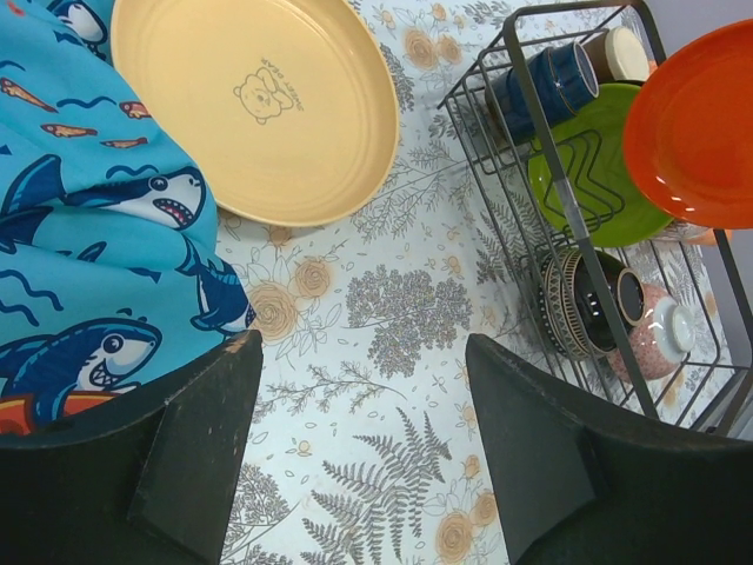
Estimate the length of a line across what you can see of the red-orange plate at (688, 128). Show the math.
Physical size ≈ 13.1 cm
Edge pixels: (688, 46), (688, 220)
Size in pixels = 220 − 46 = 174 px
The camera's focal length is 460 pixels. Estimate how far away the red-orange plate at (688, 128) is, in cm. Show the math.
Distance = focal length × physical size / size in pixels = 460 × 13.1 / 174 = 34.6 cm
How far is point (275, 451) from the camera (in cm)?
29.8
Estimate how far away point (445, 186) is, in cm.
41.9
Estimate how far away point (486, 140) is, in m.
0.42
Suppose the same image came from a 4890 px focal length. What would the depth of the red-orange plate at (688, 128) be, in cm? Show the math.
Distance = focal length × physical size / size in pixels = 4890 × 13.1 / 174 = 368.2 cm
